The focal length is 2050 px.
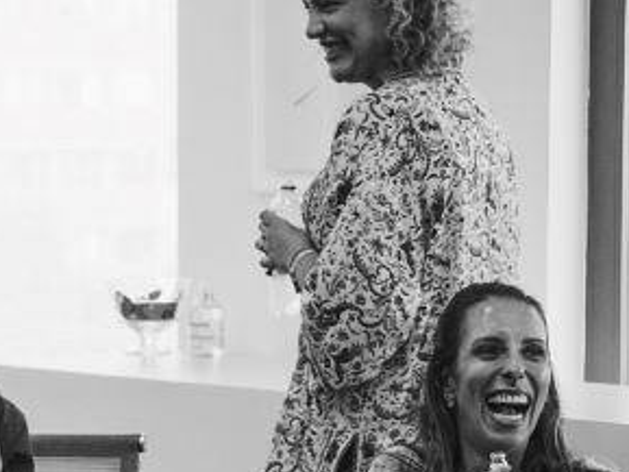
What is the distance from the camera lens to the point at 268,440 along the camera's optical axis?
4.61 m

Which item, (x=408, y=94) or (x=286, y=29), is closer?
(x=408, y=94)

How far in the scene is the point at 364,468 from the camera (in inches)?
136

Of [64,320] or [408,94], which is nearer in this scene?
[408,94]

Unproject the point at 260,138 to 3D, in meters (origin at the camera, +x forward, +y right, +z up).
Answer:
(5.25, -0.14, 0.25)

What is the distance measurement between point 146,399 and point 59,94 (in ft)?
5.16

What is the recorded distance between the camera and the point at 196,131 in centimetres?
538

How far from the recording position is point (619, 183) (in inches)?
192

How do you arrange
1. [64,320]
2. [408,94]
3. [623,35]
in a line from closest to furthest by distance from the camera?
[408,94] → [623,35] → [64,320]

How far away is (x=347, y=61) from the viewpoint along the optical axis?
3.55 meters

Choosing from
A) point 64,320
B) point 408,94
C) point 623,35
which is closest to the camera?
point 408,94

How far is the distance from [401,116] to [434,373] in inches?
25.4

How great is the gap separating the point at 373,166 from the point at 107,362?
183 cm

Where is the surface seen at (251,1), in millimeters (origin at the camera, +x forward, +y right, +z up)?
(5265, -162, 600)

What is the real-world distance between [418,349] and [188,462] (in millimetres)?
1402

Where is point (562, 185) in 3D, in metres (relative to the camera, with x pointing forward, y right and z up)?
(4.83, 0.58, 0.12)

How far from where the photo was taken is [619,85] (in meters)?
4.86

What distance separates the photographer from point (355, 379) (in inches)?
136

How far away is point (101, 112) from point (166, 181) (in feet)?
1.06

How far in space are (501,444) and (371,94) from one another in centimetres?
83

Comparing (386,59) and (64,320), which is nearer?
(386,59)

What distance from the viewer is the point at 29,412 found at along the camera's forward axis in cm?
504

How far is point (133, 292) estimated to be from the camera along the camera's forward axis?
518cm
